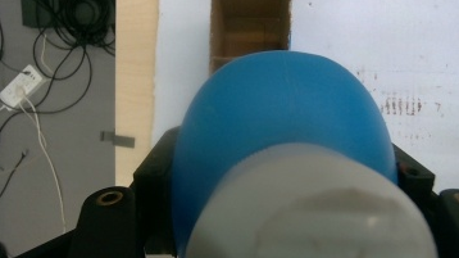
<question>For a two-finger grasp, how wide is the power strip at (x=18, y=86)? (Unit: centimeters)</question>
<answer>11.3 cm</answer>
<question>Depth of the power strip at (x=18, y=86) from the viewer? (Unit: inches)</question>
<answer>51.5 in</answer>
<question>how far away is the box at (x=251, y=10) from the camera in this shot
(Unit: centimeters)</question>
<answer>46.1 cm</answer>
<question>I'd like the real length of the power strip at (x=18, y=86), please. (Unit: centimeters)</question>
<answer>22.3 cm</answer>
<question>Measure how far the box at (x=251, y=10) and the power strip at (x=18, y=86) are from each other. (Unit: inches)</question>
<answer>53.9 in</answer>
